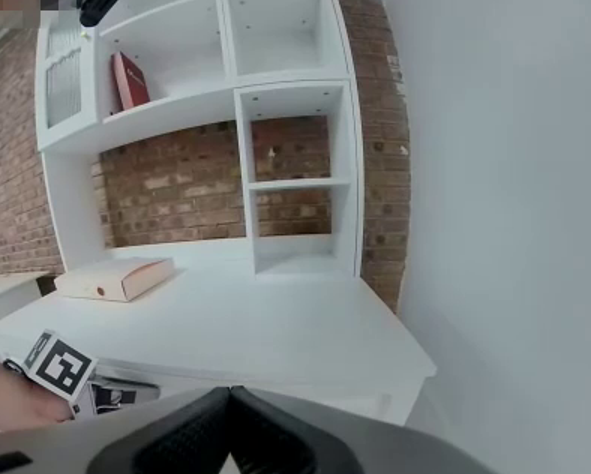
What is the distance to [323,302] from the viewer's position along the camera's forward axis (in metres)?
0.480

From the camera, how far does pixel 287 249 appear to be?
82.7 centimetres

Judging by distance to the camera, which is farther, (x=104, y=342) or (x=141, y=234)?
(x=141, y=234)

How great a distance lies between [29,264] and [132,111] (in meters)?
1.300

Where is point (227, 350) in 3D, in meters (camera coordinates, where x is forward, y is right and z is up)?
(0.305, -0.098, -0.173)

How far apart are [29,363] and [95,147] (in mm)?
862

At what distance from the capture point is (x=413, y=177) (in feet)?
2.921

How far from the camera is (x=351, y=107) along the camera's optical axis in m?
0.556

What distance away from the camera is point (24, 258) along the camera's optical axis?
0.770 m

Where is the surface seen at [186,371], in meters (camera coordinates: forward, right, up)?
(0.256, -0.146, -0.188)

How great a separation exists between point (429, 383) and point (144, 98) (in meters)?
1.379

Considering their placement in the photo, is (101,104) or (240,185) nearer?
(101,104)

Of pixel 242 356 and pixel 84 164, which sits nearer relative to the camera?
pixel 242 356

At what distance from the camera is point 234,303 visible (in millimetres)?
461

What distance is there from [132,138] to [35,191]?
2.591 feet

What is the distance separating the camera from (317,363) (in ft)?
0.951

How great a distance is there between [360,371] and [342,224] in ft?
1.504

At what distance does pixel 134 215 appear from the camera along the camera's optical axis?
32.64 inches

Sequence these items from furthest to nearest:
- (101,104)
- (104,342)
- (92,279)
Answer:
(101,104) → (92,279) → (104,342)

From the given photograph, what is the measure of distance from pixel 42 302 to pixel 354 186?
0.966 metres

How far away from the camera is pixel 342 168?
653 mm

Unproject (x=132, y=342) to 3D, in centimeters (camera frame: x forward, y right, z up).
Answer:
(29.2, -27.3, -17.8)

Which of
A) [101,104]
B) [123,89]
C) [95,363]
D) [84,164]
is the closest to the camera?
[95,363]
